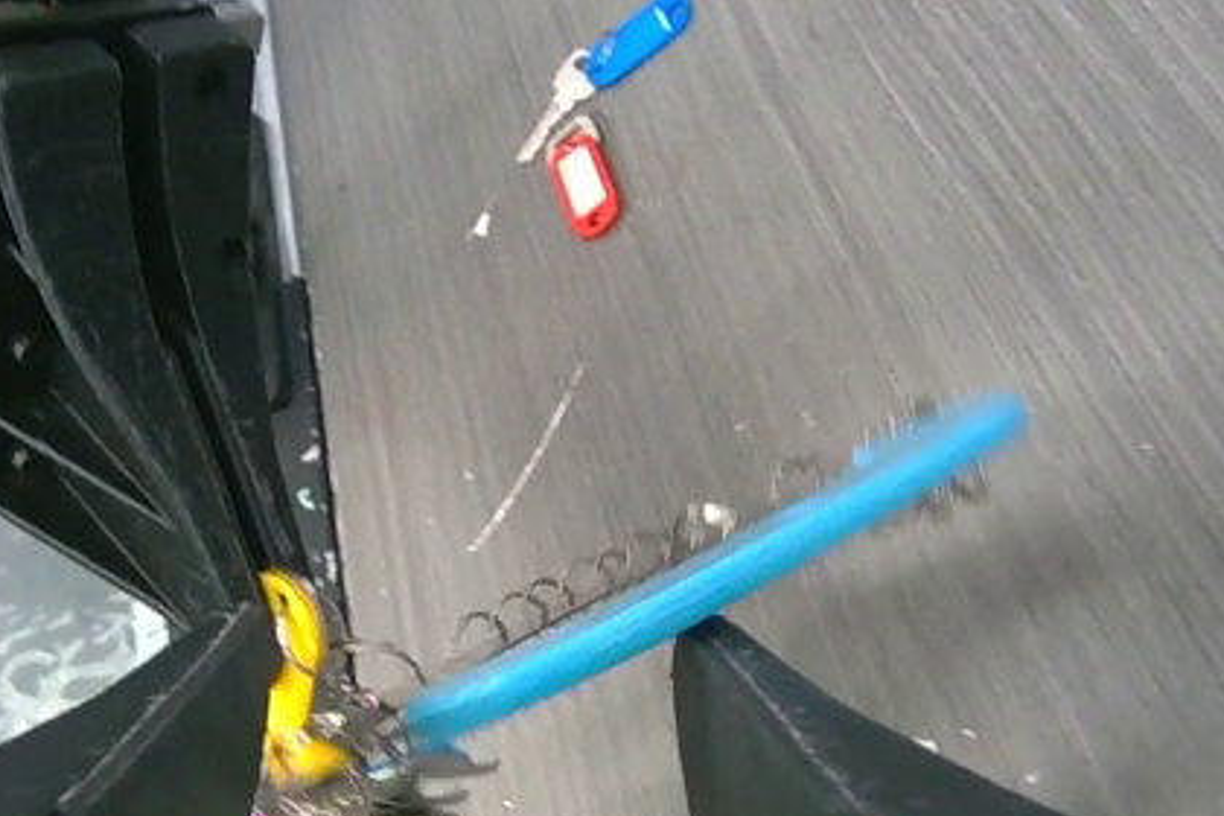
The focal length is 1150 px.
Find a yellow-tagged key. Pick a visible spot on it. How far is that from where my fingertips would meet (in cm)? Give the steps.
Where the fingertips would meet: pixel (468, 637), depth ≈ 14.9 cm
Yellow-tagged key: pixel (298, 756), depth ≈ 22.8 cm
Forward = object depth − fingertip depth = 22.8 − 14.9 = 7.9 cm
Right of the fingertips ≈ -3.5 cm
Down from the fingertips ≈ 3.3 cm
Distance = √(forward² + right² + down²) = √(7.9² + (-3.5)² + 3.3²) = 9.2 cm
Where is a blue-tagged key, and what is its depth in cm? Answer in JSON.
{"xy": [622, 51], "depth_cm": 45.2}
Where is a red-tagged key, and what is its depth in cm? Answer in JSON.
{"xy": [575, 158], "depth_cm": 44.6}
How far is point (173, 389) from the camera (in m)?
0.21
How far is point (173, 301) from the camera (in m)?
0.22
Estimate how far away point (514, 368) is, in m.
0.44
